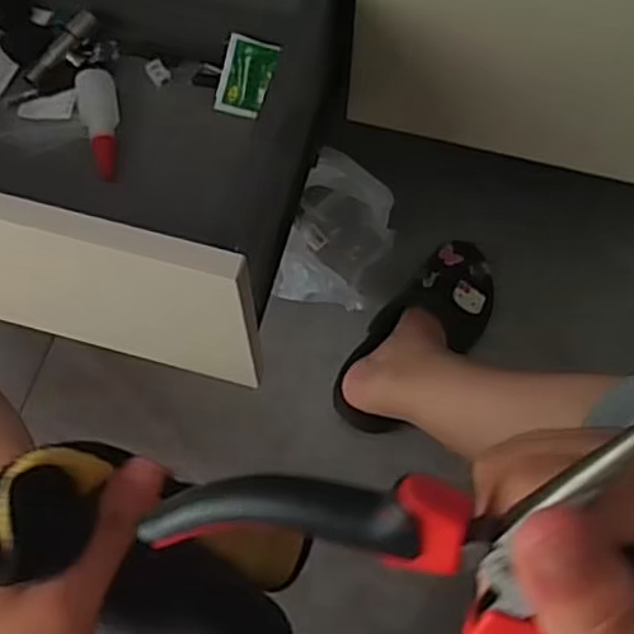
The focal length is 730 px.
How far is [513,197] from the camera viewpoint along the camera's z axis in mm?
971

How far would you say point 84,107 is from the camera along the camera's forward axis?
0.651 meters

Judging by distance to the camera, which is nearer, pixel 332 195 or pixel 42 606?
pixel 42 606

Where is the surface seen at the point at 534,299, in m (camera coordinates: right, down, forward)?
(0.287, -0.025, 0.966)

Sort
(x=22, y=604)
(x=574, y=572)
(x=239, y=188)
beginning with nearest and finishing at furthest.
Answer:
1. (x=574, y=572)
2. (x=22, y=604)
3. (x=239, y=188)

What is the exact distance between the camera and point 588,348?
935mm

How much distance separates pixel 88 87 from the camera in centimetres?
65.4

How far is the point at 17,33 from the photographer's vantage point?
0.673 meters

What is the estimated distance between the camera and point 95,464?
263 millimetres

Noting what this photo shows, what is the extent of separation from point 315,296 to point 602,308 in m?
0.371

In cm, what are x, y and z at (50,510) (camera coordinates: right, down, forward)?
(-8.5, 6.1, 23.8)

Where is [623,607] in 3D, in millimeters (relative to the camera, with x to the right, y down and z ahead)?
(61, 57, 148)

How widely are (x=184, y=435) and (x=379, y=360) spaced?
24.3cm

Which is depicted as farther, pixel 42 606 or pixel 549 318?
pixel 549 318

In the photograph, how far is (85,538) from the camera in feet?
0.823

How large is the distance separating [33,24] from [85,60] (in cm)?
7.1

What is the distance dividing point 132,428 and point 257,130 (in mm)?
464

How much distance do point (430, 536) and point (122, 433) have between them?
0.736m

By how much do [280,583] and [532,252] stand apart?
64.6 centimetres

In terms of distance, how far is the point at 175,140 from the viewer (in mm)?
670

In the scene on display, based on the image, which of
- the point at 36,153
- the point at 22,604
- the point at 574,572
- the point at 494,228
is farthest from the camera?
the point at 494,228

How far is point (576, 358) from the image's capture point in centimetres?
94.1

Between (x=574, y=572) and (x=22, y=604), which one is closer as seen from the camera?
(x=574, y=572)
